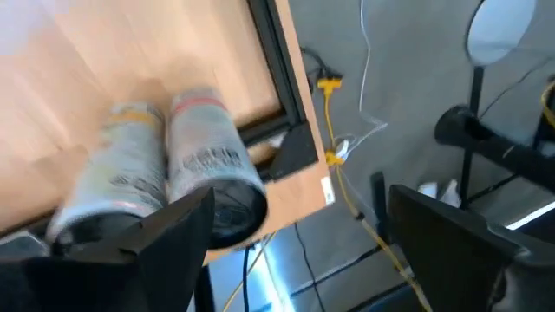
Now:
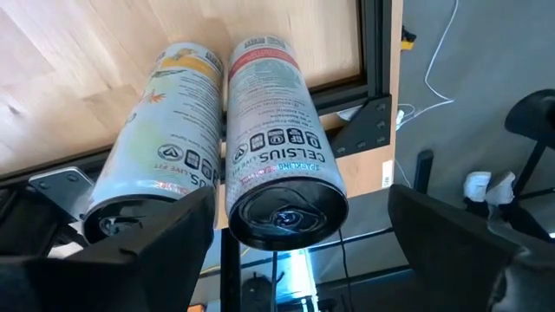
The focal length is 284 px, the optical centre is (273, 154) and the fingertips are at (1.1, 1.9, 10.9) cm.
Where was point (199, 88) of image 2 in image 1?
[143, 134]
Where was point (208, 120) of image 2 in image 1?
[153, 158]
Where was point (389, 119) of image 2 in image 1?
[312, 140]
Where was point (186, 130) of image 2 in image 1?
[133, 165]
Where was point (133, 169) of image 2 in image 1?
[91, 196]
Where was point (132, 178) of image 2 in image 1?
[91, 203]
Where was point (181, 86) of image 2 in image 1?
[127, 133]
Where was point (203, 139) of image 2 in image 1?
[149, 170]
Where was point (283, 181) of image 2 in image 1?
[210, 184]
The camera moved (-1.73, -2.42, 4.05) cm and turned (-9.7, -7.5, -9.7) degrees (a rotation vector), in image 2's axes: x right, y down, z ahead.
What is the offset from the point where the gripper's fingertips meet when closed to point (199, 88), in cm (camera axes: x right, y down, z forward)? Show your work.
Match in image 1: (143, 134)
Lens distortion: small
Corrected for the turn = (143, 134) rotated by (9.7, 7.5, 9.7) degrees = (191, 69)
Parallax in y = 69 - 88 = -19 px
Pixels from centre = 69 - 154 = -85 px
Depth = (focal length · move down - pixels from centre · move ahead) / parallax = (284 · (-2.42) - (-85) · 4.05) / (-19) = (-687.28 - (-344.25)) / (-19) = -343.03 / (-19) = 18.1 cm
Right of the camera = (x - centre x) · depth / focal length = (199 - 273) · 18.1 / 284 = -4.7 cm
Down from the camera = (y - centre y) · depth / focal length = (88 - 154) · 18.1 / 284 = -4.2 cm
From the fingertips = (right, down, depth) - fingertips = (-4.7, -4.2, 18.1) - (1.1, 1.9, 10.9) = (-5.8, -6.1, 7.2) cm
Is that point where the fingertips would close? no
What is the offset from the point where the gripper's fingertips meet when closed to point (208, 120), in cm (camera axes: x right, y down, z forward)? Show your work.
Match in image 1: (153, 158)
Lens distortion: small
Corrected for the turn = (153, 158) rotated by (9.7, 7.5, 9.7) degrees = (198, 94)
Parallax in y = 94 - 120 = -26 px
Pixels from centre = 94 - 154 = -60 px
Depth = (focal length · move down - pixels from centre · move ahead) / parallax = (284 · (-2.42) - (-60) · 4.05) / (-26) = (-687.28 - (-243)) / (-26) = -444.28 / (-26) = 17.1 cm
Right of the camera = (x - centre x) · depth / focal length = (208 - 273) · 17.1 / 284 = -3.9 cm
Down from the camera = (y - centre y) · depth / focal length = (120 - 154) · 17.1 / 284 = -2.0 cm
From the fingertips = (right, down, depth) - fingertips = (-3.9, -2.0, 17.1) - (1.1, 1.9, 10.9) = (-5.0, -3.9, 6.2) cm
Is that point where the fingertips would close? no
